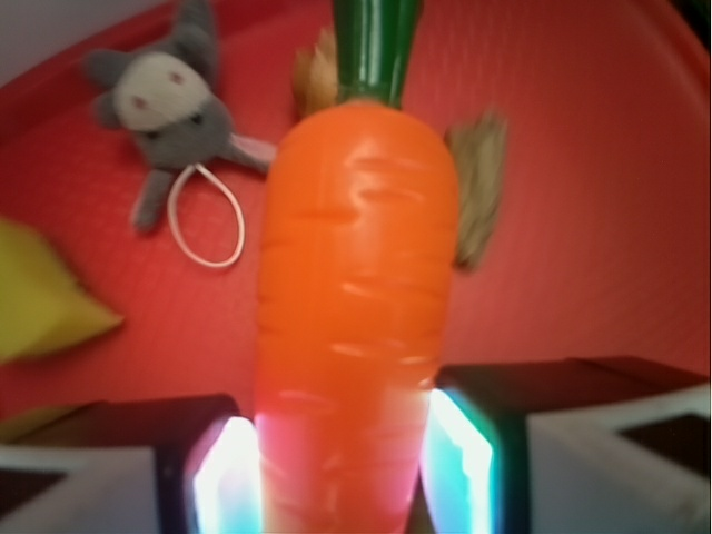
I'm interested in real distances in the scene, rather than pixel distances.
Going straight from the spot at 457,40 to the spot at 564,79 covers 5 centimetres.
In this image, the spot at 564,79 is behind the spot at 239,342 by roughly 2 centimetres.
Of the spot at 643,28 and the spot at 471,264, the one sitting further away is the spot at 643,28.
